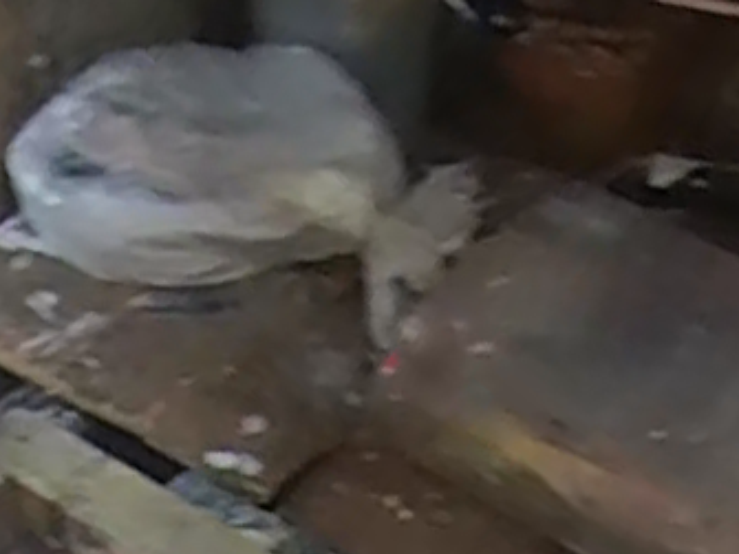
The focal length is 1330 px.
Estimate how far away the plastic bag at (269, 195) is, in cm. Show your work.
Opposite edges: (28, 120), (474, 232)
Actual size: about 22.2 cm
Size in the image = sqrt((474 - 28)^2 + (232 - 120)^2) = 460 px
Distance from the camera = focal length * actual size / size in the image = 1330 * 22.2 / 460 = 64.2 cm
